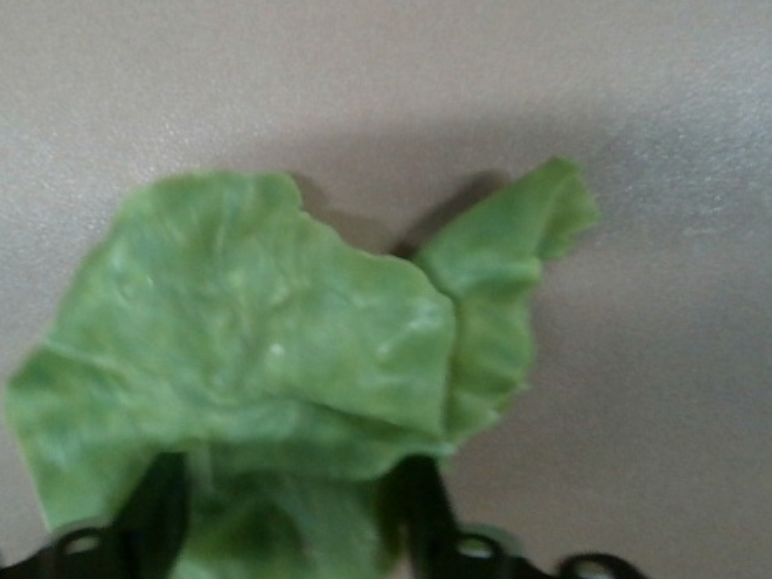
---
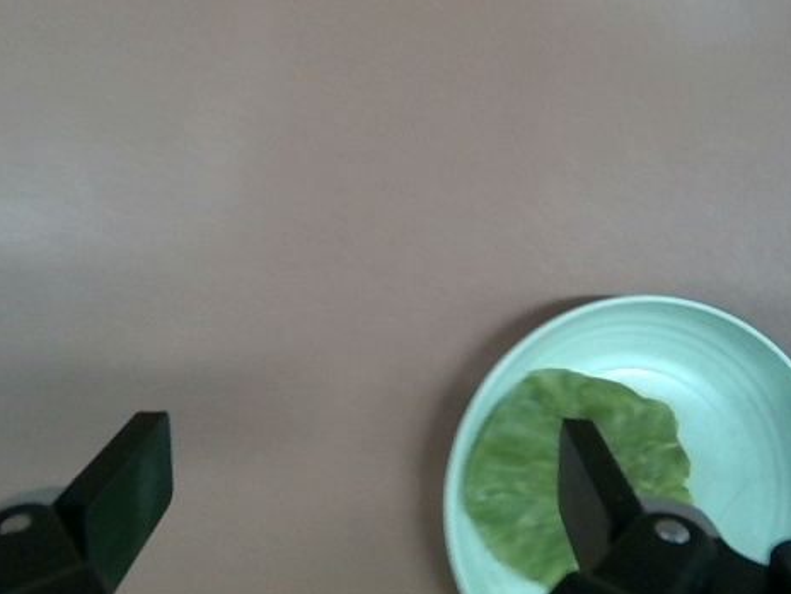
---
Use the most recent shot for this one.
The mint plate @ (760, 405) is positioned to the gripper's right.
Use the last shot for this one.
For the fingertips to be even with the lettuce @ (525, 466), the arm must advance 147 mm.
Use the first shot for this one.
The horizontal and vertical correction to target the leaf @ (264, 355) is 4 mm to the left and 46 mm up.
